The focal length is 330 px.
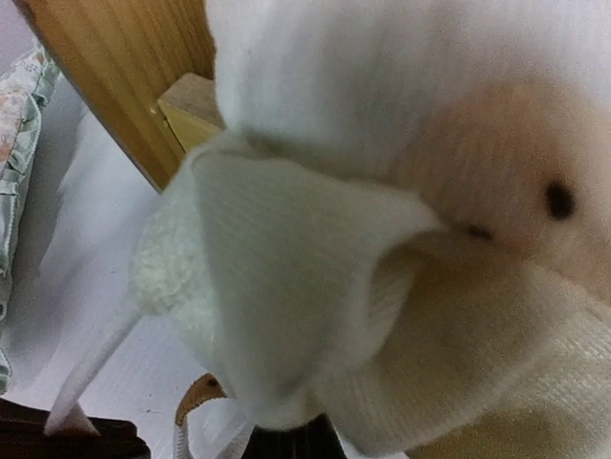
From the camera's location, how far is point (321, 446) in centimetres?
6.2

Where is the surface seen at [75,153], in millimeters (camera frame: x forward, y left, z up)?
(195, 161, 55)

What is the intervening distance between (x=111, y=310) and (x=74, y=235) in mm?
58

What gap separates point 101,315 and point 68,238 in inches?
2.29

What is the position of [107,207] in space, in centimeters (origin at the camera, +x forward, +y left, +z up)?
(17.2, 11.3, 1.3)

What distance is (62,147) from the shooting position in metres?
0.200

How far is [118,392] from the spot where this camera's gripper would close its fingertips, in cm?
9.6

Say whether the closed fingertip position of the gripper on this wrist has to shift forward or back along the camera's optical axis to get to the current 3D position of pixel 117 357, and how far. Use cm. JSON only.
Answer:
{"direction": "forward", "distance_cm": 4.2}

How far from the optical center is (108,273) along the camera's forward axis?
0.154m

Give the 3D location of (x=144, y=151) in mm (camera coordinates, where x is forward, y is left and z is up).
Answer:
(66, 35, 18)

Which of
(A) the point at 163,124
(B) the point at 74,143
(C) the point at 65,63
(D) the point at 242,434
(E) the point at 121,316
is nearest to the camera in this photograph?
(C) the point at 65,63

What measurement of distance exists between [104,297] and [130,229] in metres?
0.040

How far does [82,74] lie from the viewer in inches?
1.78

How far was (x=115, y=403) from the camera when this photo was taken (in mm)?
126

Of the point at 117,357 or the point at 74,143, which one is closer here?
the point at 117,357

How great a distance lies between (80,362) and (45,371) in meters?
0.030

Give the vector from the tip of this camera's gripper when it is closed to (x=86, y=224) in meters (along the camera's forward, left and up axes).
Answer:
(0.075, 0.127, 0.056)

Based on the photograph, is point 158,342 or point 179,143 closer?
point 179,143

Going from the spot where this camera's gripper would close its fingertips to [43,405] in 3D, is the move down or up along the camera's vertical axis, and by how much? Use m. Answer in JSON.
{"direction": "down", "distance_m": 0.044}

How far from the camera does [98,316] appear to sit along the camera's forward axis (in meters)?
0.144

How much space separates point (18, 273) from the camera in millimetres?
159

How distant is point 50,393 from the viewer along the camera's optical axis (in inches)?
5.02

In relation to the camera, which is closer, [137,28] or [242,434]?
[137,28]

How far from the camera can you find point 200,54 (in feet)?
0.205

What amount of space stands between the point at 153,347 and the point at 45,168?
0.169 meters

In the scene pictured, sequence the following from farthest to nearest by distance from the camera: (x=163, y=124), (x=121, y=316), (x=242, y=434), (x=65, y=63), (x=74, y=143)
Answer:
(x=74, y=143) > (x=121, y=316) > (x=242, y=434) > (x=163, y=124) > (x=65, y=63)

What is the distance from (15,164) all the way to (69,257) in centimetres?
6.9
